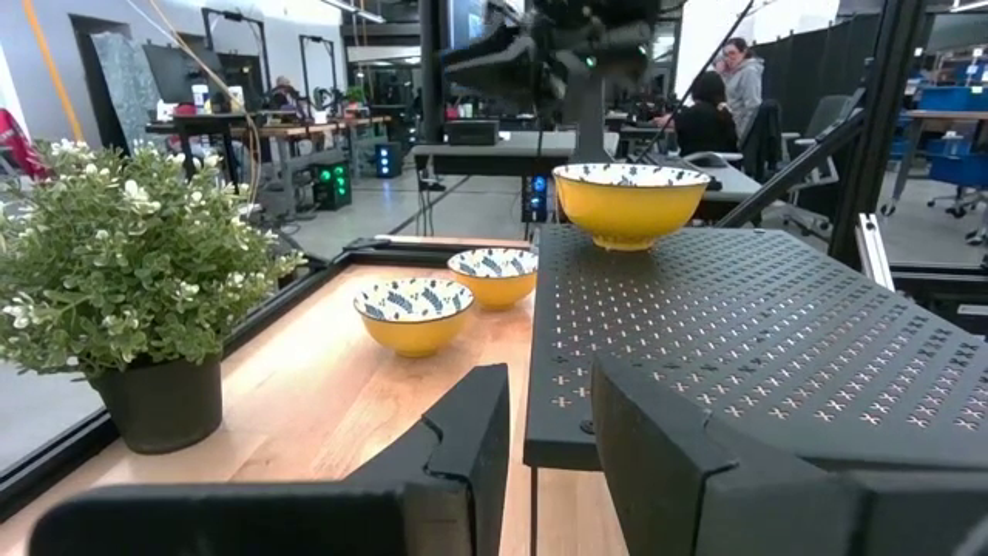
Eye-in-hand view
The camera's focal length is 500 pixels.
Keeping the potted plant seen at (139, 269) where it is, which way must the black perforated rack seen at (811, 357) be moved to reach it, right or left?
left
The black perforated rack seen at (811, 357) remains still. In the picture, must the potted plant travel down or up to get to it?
down
